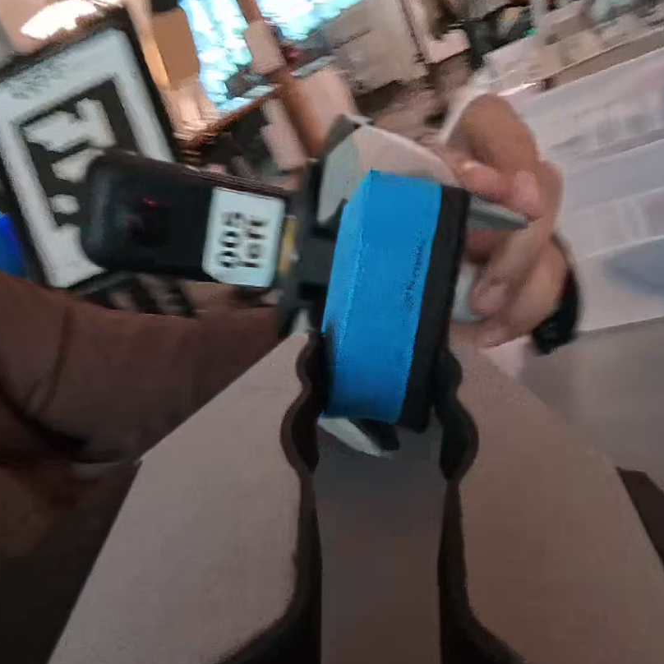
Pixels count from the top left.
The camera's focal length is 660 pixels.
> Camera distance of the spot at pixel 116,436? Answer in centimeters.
48.2 cm
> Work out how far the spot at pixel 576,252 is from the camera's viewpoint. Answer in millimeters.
357 mm
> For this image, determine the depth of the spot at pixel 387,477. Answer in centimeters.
35.3 cm
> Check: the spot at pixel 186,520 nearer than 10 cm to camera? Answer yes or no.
Yes
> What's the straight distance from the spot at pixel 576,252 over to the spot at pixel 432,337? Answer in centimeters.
26.1 cm
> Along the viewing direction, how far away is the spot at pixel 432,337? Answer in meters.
0.127 m
